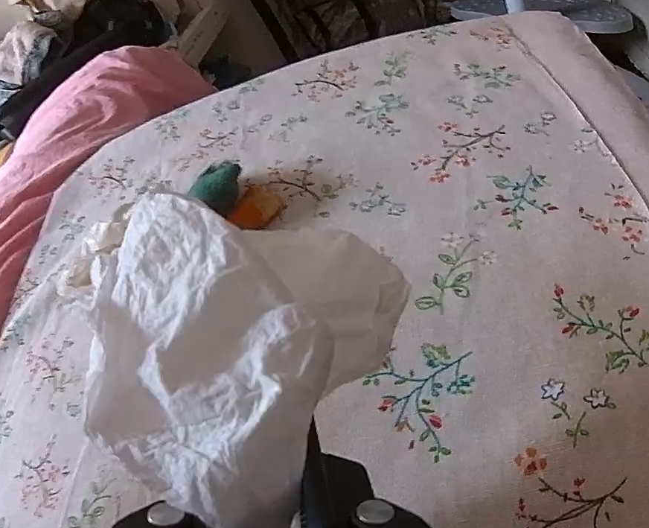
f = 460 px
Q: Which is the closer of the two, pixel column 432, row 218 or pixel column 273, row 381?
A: Pixel column 273, row 381.
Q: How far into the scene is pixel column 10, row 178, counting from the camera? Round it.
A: 46cm.
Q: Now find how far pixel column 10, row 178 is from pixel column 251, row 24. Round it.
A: 78cm.
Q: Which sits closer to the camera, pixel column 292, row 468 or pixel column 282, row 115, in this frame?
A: Pixel column 292, row 468.
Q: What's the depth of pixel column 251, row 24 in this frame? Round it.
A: 103cm.
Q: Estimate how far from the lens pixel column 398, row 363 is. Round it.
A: 19cm.
